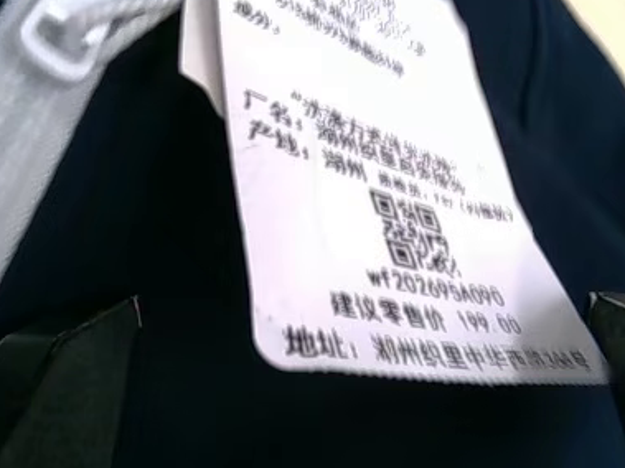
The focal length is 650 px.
[request] Calculate the distance from the spot at <317, 149> to the spot at <50, 276>.
A. 2 cm
B. 4 cm
[reply] B
[request] At what distance from the camera does the spot at <50, 276> appear?
A. 5 cm
B. 9 cm
[reply] B
[request] Can you tell how far the spot at <406, 276> is from the camera?
A. 17 cm
B. 10 cm
[reply] B
